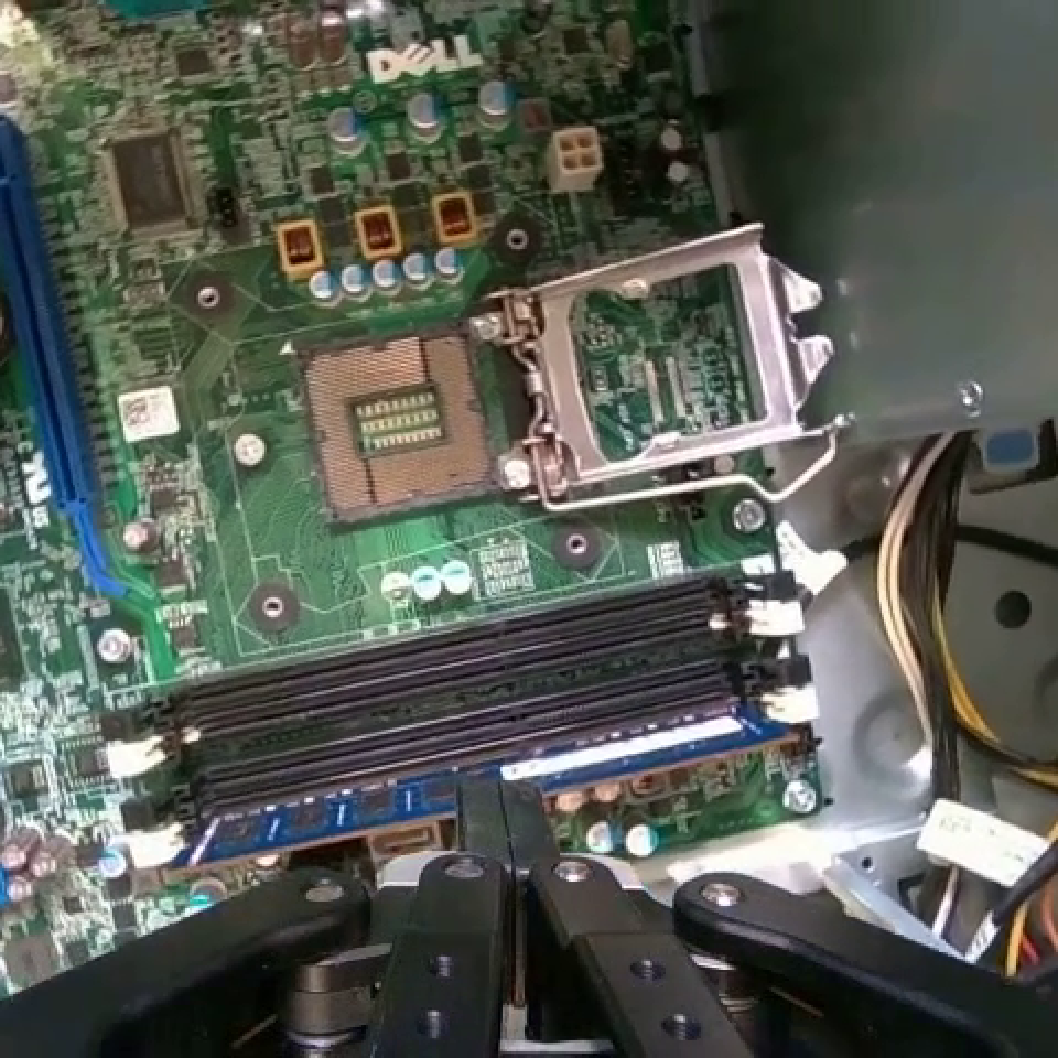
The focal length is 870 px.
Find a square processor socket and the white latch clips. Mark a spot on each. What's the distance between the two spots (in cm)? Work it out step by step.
Square processor socket: at (391, 419), depth ≈ 21.0 cm
White latch clips: at (783, 699), depth ≈ 20.1 cm
Gap in the image plane ≈ 11.3 cm
Depth gap = 21.0 − 20.1 = 0.9 cm
Distance = √(gap in the image plane² + depth gap²) = √(11.3² + 0.9²) = 11.3 cm
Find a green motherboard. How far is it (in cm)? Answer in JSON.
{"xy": [241, 472], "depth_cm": 21.0}
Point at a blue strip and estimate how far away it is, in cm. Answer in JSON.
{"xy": [369, 821], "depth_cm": 18.9}
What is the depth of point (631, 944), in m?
0.09
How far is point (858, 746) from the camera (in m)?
0.23
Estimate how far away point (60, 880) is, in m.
0.21
